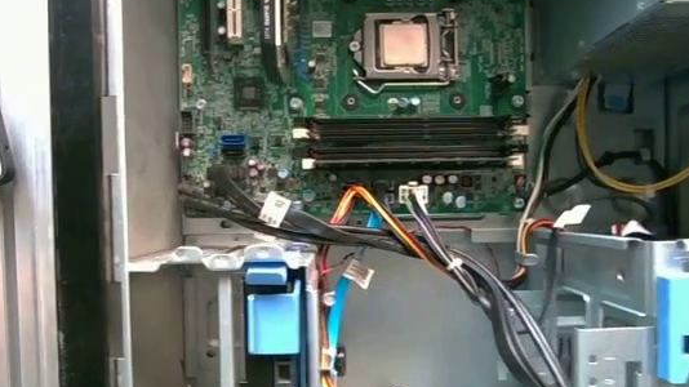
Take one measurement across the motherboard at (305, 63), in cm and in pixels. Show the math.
Real span: about 24.2 cm
Endpoints: (181, 63), (524, 63)
Span in the image = 524 - 181 = 343 px
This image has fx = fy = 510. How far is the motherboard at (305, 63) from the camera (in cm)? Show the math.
Distance = focal length * real span / span in the image = 510 * 24.2 / 343 = 36.0 cm
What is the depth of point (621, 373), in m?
0.220
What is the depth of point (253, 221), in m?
0.302
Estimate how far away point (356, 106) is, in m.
0.358
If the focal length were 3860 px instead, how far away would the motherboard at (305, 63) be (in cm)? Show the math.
Distance = focal length * real span / span in the image = 3860 * 24.2 / 343 = 272.3 cm
